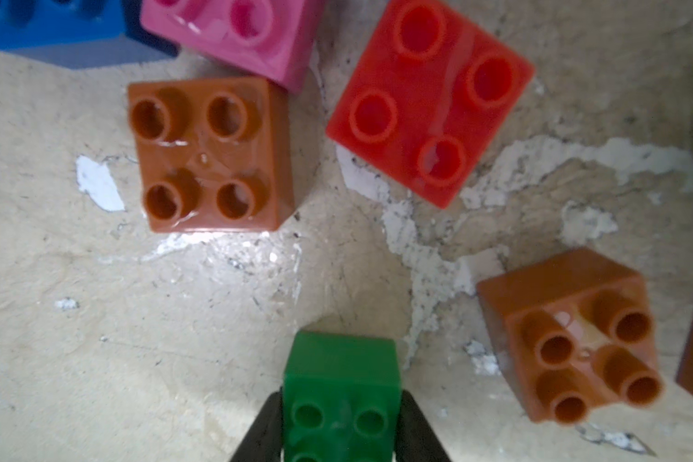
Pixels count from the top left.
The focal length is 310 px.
Operator: sideways move needed to align with the pink brick located at (242,10)?
Robot: 0.019 m to the left
Operator: How far is the pink brick located at (242,10) from me, looking through this camera?
Robot: 0.060 m
Operator: What lateral and vertical jog brings the TCP onto the line toward the green brick located at (343,390)?
Robot: 0.001 m to the right / 0.017 m up
Operator: Determine the vertical component, in the gripper camera image, of the pink brick located at (242,10)'s offset from the gripper's pointing line.
Robot: 0.097 m up
